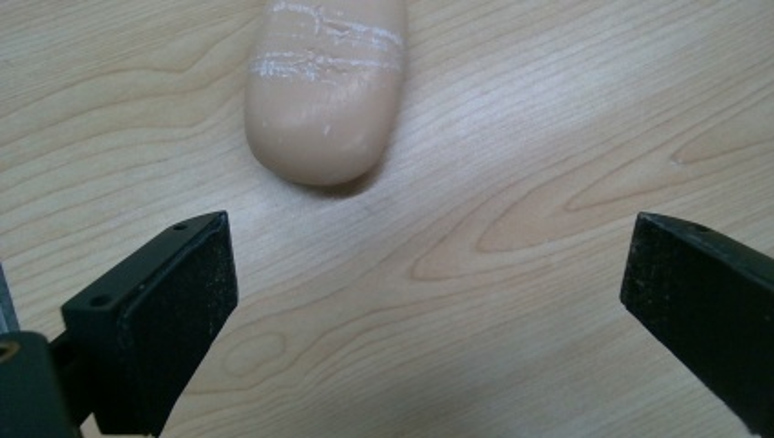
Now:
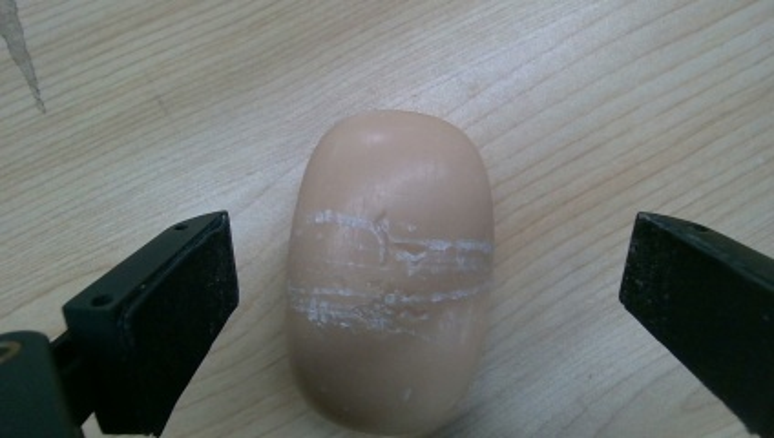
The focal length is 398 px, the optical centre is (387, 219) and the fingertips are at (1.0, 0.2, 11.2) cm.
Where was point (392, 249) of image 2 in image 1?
[325, 26]
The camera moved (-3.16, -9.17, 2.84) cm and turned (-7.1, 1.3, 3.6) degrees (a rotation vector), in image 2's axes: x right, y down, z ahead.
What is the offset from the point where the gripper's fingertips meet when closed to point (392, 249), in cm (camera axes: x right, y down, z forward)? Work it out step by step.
In image 1: (325, 26)
Lens distortion: small
With the camera's turn undone = (325, 26) rotated by (7.1, -1.3, -3.6) degrees = (296, -35)
Disparity in y = -35 - 249 = -284 px
Pixels from centre = -35 - 219 = -254 px
Depth = (focal length * move down - pixels from centre * move ahead) / disparity = (398 * (-9.17) - (-254) * 2.84) / (-284) = (-3649.66 - (-721.36)) / (-284) = -2928.3 / (-284) = 10.3 cm
Right of the camera = (x - centre x) * depth / focal length = (392 - 387) * 10.3 / 398 = 0.1 cm
Down from the camera = (y - centre y) * depth / focal length = (249 - 219) * 10.3 / 398 = 0.8 cm
From the fingertips = (right, down, depth) - fingertips = (0.1, 0.8, 10.3) - (1.0, 0.2, 11.2) = (-0.9, 0.6, -0.9) cm
Between the fingers? yes
